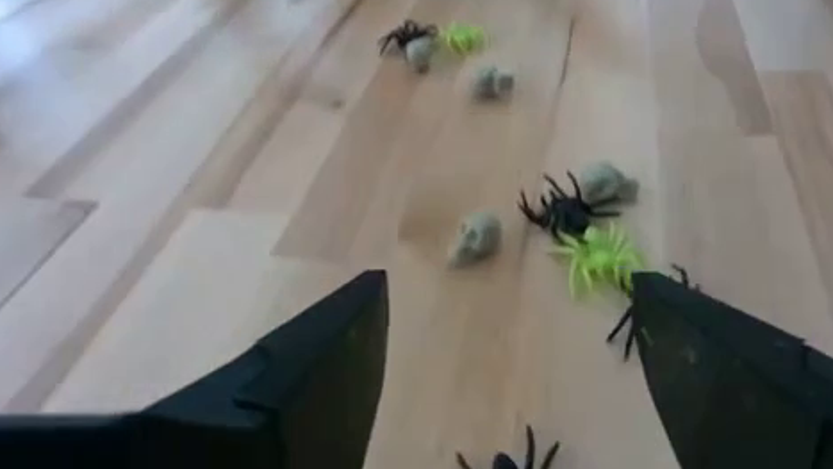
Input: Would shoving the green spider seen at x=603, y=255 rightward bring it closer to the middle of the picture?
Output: no
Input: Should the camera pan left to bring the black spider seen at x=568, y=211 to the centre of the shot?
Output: no
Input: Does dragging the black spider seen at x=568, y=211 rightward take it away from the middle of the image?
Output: yes
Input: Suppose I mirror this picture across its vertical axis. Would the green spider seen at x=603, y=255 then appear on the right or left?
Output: left
